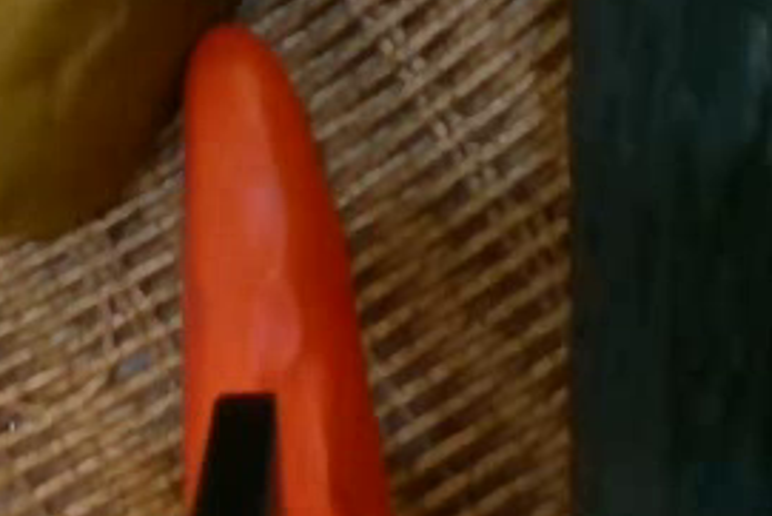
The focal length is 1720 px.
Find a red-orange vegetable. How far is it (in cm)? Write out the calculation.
Position in the image: (266, 277)
Endpoints: (187, 341), (353, 316)
Size in pixels = √((353 − 187)² + (341 − 316)²) = 168 px
Real size ≈ 2.4 cm
Depth = focal length × real size / size in pixels = 1720 × 2.4 / 168 = 24.6 cm
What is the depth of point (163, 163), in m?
0.272
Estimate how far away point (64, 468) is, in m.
0.284
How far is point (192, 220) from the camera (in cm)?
25.3
